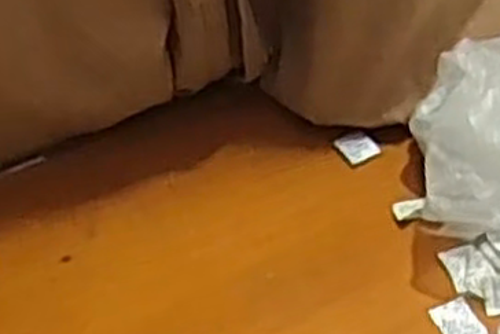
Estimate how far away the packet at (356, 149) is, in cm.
85.1
